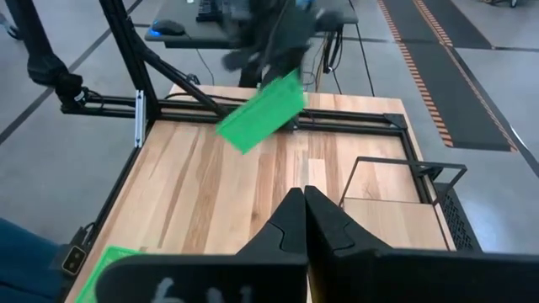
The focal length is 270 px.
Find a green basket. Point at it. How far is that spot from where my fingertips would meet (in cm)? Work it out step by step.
Where the fingertips would meet: pixel (300, 199), depth: about 10.9 cm
Green basket: pixel (275, 104), depth: about 40.8 cm
Ahead = object depth - fingertip depth = 40.8 - 10.9 = 29.9 cm
Right of the fingertips: about -0.7 cm
Down from the fingertips: about -8.9 cm
Distance = sqrt(ahead^2 + right^2 + down^2) = sqrt(29.9^2 + (-0.7)^2 + (-8.9)^2) = 31.2 cm
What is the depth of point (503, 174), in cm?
177.5
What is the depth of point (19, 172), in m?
1.717
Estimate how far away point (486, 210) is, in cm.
159.1
